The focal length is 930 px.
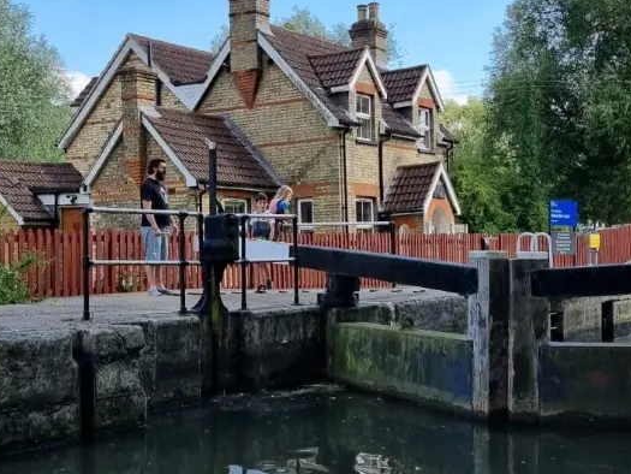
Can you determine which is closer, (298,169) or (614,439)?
(614,439)

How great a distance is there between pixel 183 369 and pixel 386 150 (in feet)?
70.6

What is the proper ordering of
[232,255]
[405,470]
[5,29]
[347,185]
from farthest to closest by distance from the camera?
[5,29], [347,185], [232,255], [405,470]

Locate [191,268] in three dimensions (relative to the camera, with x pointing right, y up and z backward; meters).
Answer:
(-2.21, -0.57, -16.54)

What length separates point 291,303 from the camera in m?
11.9

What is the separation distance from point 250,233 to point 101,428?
8.56 m

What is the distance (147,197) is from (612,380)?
276 inches

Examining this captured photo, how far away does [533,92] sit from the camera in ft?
118

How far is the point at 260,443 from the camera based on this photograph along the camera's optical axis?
7.82m

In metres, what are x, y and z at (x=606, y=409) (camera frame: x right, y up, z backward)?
(2.66, -1.58, -8.55)

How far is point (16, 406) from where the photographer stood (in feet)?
22.8

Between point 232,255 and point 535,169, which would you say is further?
point 535,169

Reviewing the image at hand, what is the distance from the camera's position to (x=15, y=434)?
6.93 metres

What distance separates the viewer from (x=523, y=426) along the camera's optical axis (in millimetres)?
8607

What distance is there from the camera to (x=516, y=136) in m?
37.1

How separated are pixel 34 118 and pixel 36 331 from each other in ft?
90.0

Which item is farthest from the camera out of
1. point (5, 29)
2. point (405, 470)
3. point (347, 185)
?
point (5, 29)

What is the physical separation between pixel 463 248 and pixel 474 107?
2079 inches

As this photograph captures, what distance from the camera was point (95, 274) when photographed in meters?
15.2

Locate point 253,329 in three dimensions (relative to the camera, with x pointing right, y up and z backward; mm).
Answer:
(-691, -1015, -10241)

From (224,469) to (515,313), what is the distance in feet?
11.0

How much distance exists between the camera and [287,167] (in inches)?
1114
